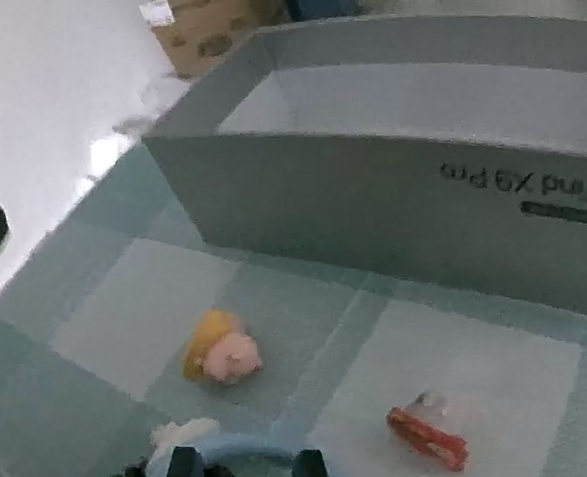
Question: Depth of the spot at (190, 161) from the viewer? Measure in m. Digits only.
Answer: 0.207

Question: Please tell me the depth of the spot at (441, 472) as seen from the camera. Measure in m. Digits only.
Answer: 0.136

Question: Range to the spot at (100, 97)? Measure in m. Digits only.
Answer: 1.109

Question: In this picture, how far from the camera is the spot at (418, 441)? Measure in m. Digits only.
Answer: 0.137

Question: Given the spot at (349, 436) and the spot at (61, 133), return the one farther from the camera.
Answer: spot at (61, 133)

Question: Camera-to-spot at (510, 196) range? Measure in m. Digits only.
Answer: 0.146

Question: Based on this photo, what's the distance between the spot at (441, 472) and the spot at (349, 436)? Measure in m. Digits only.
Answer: 0.032

